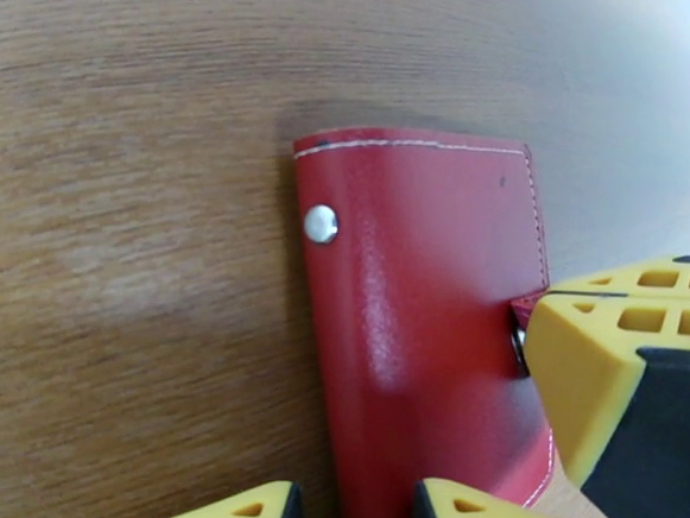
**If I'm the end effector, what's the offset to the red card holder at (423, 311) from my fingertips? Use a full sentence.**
Along the gripper's own axes, the red card holder at (423, 311) is offset from the fingertips by 0.009m right, 0.030m up and 0.020m forward.

